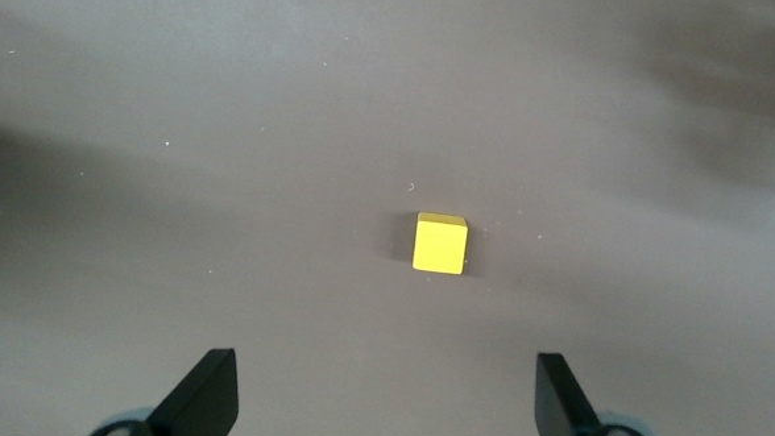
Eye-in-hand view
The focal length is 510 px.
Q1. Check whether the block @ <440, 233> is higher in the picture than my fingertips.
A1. Yes.

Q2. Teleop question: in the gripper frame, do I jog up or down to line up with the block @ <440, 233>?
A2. You'd move down.

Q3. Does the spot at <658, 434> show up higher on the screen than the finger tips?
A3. No.

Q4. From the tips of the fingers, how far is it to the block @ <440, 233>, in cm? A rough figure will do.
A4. My estimate: 34 cm.

